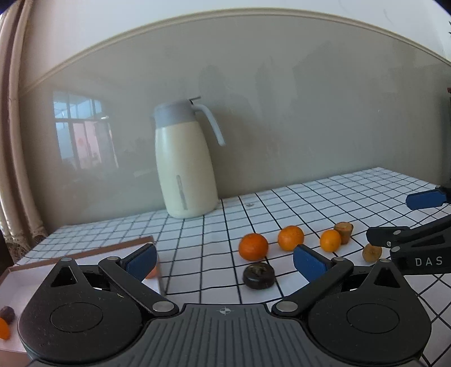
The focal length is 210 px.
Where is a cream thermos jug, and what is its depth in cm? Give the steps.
Location: (183, 162)
Edges: (187, 99), (193, 216)
Size in pixels = √((193 − 187)² + (216 − 99)²) = 117 px
True size ≈ 27.3 cm
Depth = focal length × true size / size in pixels = 210 × 27.3 / 117 = 49.0 cm
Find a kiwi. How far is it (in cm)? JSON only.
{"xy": [371, 254], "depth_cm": 21.6}
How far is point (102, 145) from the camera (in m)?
0.545
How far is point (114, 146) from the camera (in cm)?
55.0
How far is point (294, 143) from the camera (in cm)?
58.5
